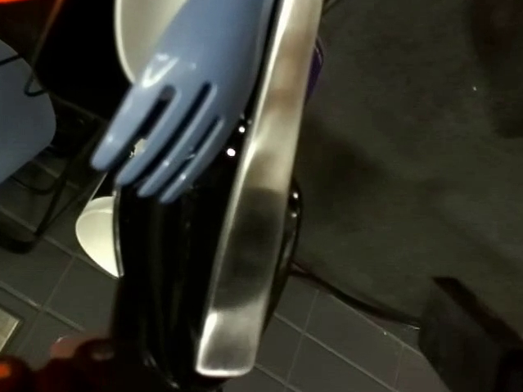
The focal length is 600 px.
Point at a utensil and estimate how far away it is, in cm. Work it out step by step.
Pixel: (182, 105)
Edges: (159, 39), (250, 92)
Size in pixels = sqrt((250 - 159)**2 + (92 - 39)**2) = 105 px
Real size ~ 2.4 cm
Depth = focal length * real size / size in pixels = 600 * 2.4 / 105 = 13.7 cm
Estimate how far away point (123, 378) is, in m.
0.110
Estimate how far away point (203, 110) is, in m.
0.133
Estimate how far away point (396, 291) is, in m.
0.484
